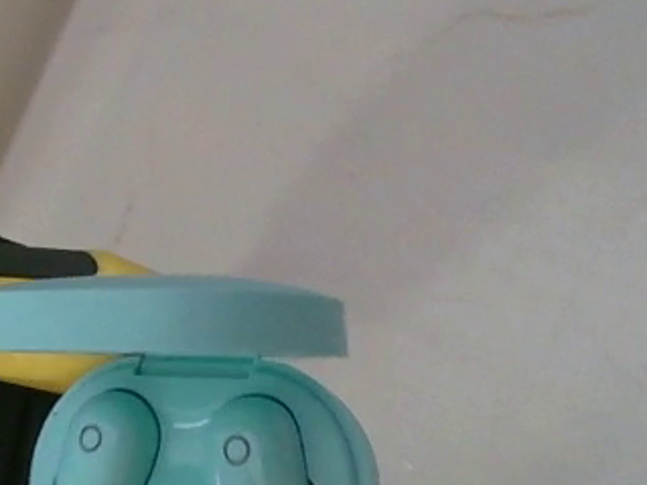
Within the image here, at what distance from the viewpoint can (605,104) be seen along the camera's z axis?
414 millimetres

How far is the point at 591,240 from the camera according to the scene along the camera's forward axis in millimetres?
399

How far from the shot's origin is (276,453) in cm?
11.4

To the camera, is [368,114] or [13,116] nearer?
[368,114]

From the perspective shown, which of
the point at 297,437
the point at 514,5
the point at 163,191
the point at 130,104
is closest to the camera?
the point at 297,437

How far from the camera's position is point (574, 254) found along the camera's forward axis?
0.401 metres

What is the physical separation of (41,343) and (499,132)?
0.376m

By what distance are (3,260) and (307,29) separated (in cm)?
42.0

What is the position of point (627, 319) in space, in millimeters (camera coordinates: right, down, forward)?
(137, 35, 379)

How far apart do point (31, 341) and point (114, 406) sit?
0.032 m

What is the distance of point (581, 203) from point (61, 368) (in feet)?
1.043

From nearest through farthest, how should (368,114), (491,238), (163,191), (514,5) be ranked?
1. (491,238)
2. (514,5)
3. (368,114)
4. (163,191)

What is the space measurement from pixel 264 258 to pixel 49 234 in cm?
23.3

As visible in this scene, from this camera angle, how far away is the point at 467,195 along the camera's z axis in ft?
1.447

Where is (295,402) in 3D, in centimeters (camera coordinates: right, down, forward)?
(-0.4, 2.4, 11.9)

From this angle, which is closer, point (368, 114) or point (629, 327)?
point (629, 327)

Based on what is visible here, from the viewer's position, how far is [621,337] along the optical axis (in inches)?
14.92

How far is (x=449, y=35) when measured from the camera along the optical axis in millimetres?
476

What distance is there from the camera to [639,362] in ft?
1.220

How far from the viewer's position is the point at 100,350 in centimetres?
9.3

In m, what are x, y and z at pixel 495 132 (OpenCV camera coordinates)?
(0.091, -0.059, 0.443)

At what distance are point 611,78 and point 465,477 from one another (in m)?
0.211

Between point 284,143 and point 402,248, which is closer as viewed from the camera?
point 402,248
